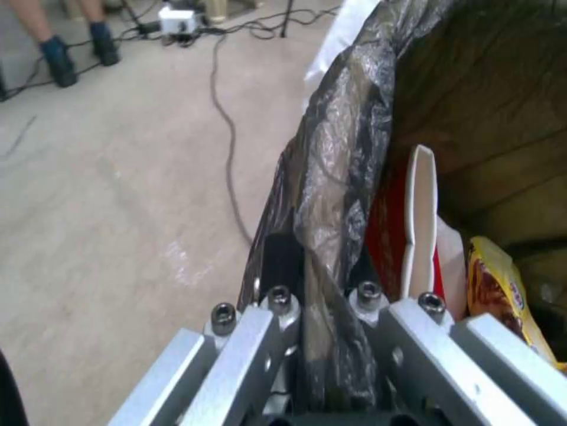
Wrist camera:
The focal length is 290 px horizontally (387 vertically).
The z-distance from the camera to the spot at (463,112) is one hundred eighty-nine millimetres.
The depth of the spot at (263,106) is one thousand forty-seven millimetres.
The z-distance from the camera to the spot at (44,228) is seven hundred thirty-two millimetres.
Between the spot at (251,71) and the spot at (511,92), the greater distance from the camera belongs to the spot at (251,71).
